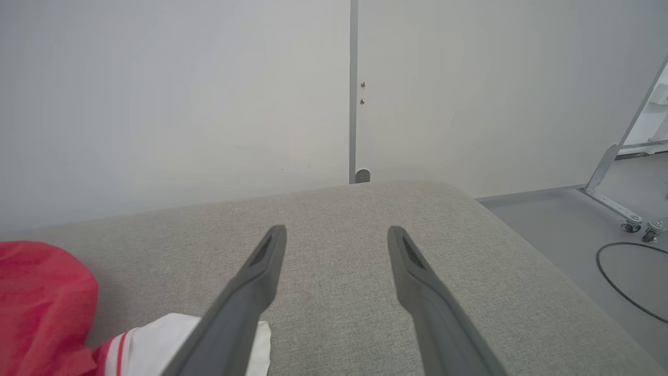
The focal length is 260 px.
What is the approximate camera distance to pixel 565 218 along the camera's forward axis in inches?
31.67

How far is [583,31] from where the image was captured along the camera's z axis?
0.58m

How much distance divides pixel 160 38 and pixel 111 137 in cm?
21.9

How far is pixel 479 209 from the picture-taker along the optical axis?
0.39m

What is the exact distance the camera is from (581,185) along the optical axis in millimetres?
874

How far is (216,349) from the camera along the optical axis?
0.195ft

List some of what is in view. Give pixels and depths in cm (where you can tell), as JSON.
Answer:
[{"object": "garment", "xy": [41, 292]}, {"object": "cushion", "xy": [340, 313], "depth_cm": 23.2}, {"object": "pale wall", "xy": [183, 104], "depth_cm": 48.8}]

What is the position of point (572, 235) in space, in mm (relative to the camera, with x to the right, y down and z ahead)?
(712, 143, 740)

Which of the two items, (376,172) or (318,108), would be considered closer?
(318,108)

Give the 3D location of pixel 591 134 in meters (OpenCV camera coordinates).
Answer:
(0.796, -0.160, 0.758)

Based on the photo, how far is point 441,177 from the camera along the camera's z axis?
737mm

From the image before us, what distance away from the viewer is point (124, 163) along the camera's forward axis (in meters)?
0.52

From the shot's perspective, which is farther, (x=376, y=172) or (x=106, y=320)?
(x=376, y=172)

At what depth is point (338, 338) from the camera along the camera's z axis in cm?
21.4

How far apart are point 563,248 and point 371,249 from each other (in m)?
0.73

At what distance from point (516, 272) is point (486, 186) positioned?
23.19 inches

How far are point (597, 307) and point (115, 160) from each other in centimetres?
77.2

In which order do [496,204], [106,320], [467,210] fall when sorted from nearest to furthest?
[106,320] → [467,210] → [496,204]
